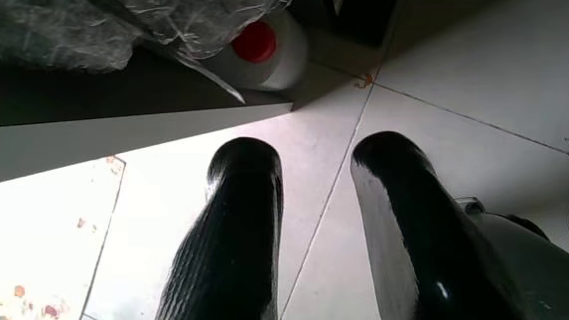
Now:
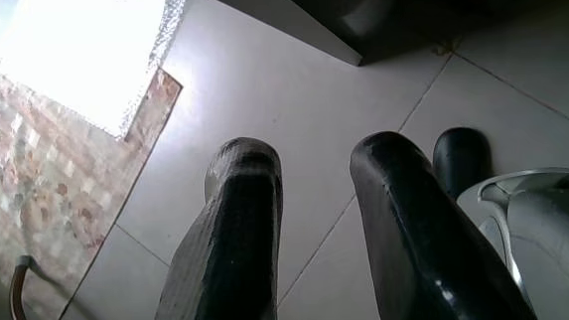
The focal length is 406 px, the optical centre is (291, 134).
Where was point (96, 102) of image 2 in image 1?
[40, 195]
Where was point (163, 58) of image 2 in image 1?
hidden
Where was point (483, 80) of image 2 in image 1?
[405, 103]
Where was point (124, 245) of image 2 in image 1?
out of view
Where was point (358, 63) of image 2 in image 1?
[290, 109]
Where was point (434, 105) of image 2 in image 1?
[368, 135]
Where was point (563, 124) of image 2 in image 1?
[483, 129]
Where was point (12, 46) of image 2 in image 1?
out of view
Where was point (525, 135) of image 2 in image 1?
[453, 146]
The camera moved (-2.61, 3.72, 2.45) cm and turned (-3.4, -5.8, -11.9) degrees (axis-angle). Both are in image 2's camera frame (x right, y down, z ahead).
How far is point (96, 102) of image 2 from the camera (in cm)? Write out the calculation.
Match in image 1: (40, 195)
Lens distortion: small
With the camera's turn undone = (40, 195) rotated by (3.4, 5.8, 11.9) degrees = (90, 122)
Parallax in y = 122 − 102 = 20 px
Pixels from centre = 122 − 134 = -12 px
Depth = (focal length × move down − pixels from centre × move ahead) / parallax = (406 × 3.72 − (-12) × 2.45) / 20 = (1510.32 − (-29.4)) / 20 = 1539.72 / 20 = 77.0 cm
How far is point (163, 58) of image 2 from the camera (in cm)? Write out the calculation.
Match in image 1: hidden, so can't triangulate
Depth by eye ≈ 70.6 cm
